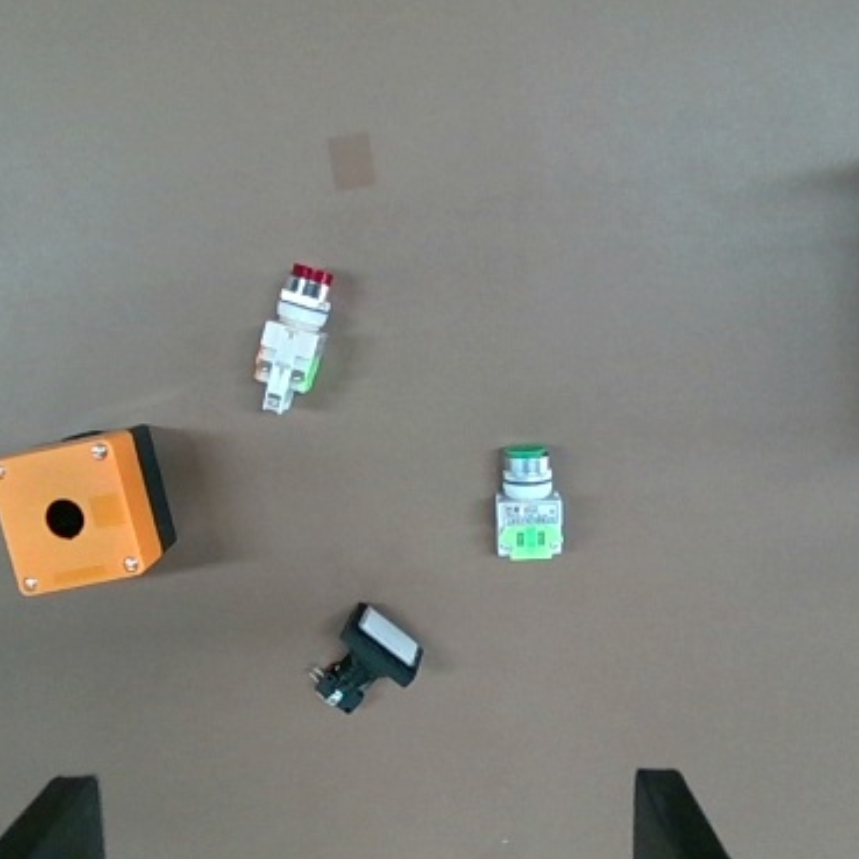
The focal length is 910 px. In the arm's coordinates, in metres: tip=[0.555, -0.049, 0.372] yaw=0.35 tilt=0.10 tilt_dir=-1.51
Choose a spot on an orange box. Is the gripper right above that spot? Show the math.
Orange box: at (80, 501)
Going straight down, the gripper lands at: (431, 441)
Error right in the picture: about -0.186 m
Error up in the picture: about -0.017 m
Picture right, in the arm's axes = (cos(yaw), sin(yaw)) = (cos(0.35), sin(0.35)) = (0.939, 0.343)
Picture up, in the arm's axes = (-sin(yaw), cos(yaw)) = (-0.343, 0.939)
Move = error right * picture right + error up * picture up = -0.186 * (0.939, 0.343) + (-0.017) * (-0.343, 0.939) = (-0.169, -0.080) m
Goal = tip + move = (0.555, -0.049) + (-0.169, -0.080) = (0.386, -0.129) m
Distance to move = sqrt((-0.169)^2 + (-0.080)^2) = 0.187 m
Lined up (within 0.02 m)? 0.187 >= 0.02, so no
